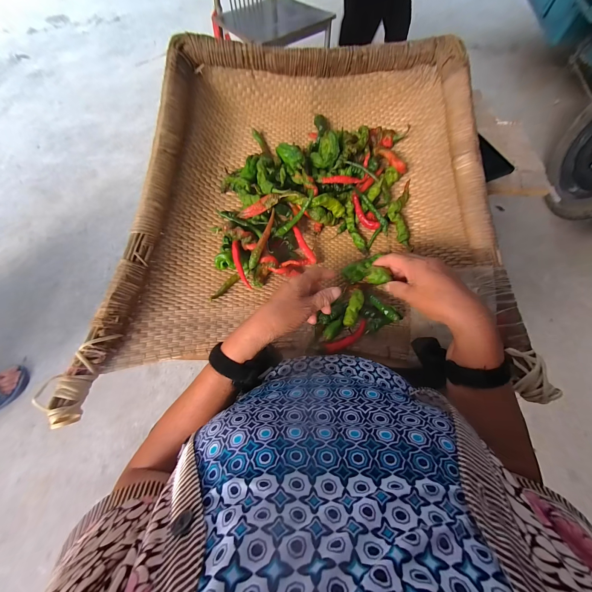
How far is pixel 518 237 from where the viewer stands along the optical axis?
99.2 centimetres

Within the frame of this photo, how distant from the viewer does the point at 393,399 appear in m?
0.256

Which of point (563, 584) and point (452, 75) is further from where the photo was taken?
point (452, 75)

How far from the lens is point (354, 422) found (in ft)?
0.737

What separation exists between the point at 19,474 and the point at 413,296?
3.593 ft

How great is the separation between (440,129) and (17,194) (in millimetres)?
1689

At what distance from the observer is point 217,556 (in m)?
0.146

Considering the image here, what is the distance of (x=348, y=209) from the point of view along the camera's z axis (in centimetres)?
48.1

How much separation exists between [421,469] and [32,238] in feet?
4.851

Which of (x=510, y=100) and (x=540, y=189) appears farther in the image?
(x=510, y=100)

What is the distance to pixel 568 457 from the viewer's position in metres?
0.708

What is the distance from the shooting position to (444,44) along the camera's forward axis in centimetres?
47.2

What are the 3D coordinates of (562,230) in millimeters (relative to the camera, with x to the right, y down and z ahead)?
(1082, -266, 1016)

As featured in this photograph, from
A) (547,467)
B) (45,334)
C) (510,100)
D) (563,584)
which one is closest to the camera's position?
(563,584)

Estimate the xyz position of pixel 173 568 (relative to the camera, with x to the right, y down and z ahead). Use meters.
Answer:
(-0.072, 0.161, 0.148)

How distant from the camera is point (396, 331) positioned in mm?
414

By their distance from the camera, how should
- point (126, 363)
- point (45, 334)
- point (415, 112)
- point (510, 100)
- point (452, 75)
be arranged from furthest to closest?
point (510, 100), point (45, 334), point (415, 112), point (452, 75), point (126, 363)

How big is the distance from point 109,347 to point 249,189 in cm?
34.6

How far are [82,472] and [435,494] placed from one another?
3.199 ft

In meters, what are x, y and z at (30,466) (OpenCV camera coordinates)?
(-0.740, 0.476, 0.698)

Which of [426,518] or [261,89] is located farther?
[261,89]

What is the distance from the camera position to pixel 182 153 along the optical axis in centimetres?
47.9

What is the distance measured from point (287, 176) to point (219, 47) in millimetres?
268
